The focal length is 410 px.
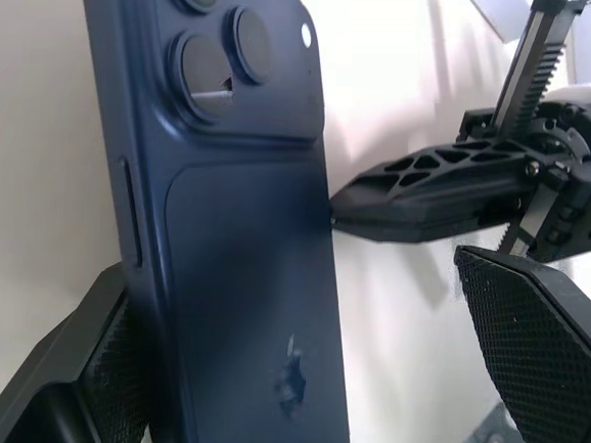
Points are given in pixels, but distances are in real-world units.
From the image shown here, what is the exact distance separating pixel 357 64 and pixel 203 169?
10.6 centimetres

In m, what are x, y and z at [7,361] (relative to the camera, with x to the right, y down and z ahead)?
(-0.065, 0.031, 0.087)

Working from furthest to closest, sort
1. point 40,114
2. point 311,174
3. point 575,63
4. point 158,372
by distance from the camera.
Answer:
1. point 575,63
2. point 311,174
3. point 40,114
4. point 158,372

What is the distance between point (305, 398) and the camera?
104 millimetres

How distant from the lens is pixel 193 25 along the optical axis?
7.1 cm

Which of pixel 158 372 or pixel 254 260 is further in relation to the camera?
pixel 254 260

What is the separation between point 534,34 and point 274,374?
0.464 feet

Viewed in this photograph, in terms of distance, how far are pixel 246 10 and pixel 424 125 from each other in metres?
0.13

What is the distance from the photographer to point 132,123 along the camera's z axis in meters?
0.06

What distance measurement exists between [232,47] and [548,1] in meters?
0.12

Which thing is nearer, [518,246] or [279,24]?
[279,24]

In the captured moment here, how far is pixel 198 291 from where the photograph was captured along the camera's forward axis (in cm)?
7.4

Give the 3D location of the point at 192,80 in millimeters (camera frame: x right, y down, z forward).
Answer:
(-18, -25, 70)

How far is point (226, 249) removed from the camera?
0.265 feet

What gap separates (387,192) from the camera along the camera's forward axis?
129 millimetres

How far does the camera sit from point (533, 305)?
72mm

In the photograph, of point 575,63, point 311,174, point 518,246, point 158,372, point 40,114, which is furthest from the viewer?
point 575,63

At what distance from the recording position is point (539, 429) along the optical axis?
0.227 feet

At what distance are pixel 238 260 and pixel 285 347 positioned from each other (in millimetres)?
30

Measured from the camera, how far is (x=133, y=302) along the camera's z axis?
67 mm

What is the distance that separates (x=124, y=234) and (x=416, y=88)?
0.16m

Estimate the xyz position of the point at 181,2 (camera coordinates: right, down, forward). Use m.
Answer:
(-0.020, -0.038, 0.069)
